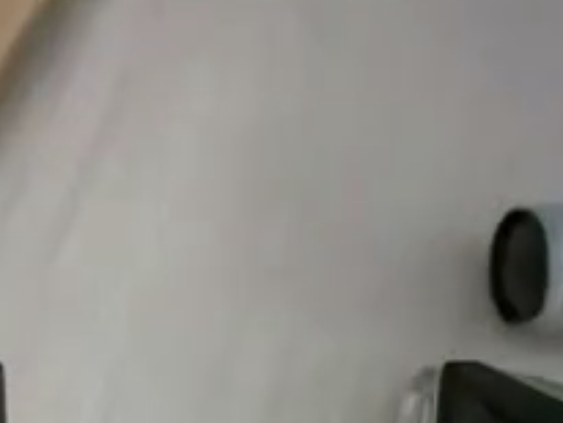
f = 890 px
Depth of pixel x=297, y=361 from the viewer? 41.1cm
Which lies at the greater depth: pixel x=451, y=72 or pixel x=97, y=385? pixel x=451, y=72
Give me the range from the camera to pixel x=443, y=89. 47.5cm
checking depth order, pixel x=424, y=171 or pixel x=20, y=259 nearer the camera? pixel x=20, y=259
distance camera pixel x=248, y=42 45.9cm
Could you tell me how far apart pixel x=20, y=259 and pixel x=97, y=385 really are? 6.8cm
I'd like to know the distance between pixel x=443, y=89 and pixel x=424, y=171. 4.8cm
